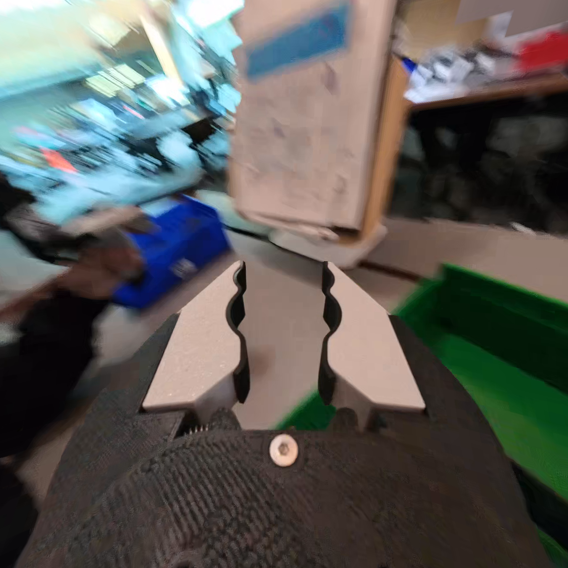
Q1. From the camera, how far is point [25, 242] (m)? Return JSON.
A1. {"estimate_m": 0.289}

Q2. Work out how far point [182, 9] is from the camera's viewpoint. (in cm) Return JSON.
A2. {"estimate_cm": 447.6}

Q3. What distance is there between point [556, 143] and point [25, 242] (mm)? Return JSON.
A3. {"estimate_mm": 2337}

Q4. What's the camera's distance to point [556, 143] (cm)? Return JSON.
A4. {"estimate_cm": 139.4}

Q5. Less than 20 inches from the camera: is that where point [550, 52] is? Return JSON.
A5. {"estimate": false}

